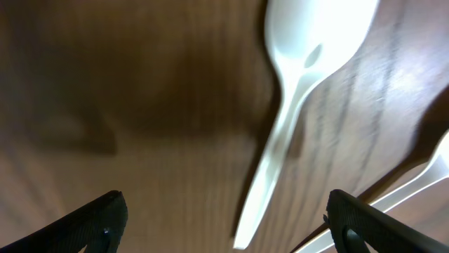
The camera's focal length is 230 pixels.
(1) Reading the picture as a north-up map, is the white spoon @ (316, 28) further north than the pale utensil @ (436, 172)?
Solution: Yes.
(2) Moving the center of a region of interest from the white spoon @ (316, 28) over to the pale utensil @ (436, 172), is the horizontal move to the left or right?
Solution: Right.
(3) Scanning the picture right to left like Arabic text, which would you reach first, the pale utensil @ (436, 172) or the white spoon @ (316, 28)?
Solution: The pale utensil.
